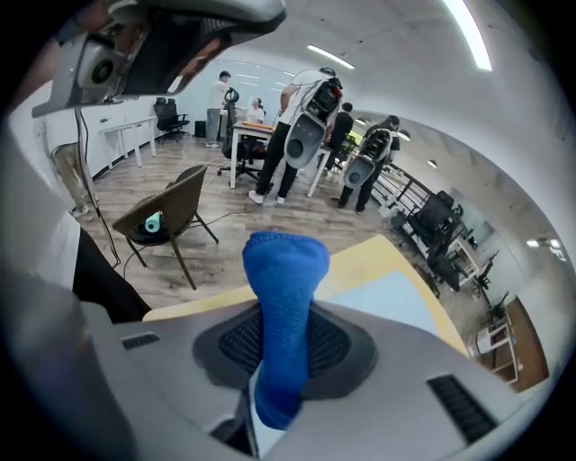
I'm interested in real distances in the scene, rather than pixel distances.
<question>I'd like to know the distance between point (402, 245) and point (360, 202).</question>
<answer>112 cm.</answer>
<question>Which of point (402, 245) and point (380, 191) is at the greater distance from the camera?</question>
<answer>Point (380, 191).</answer>
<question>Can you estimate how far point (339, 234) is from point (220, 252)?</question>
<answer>138 cm.</answer>
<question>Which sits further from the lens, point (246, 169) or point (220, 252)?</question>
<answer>Point (246, 169).</answer>
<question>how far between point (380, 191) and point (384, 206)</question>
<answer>82 cm.</answer>
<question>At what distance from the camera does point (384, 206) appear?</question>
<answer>258 cm.</answer>
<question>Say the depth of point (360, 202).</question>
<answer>219 cm.</answer>
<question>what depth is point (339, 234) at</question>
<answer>169 cm.</answer>
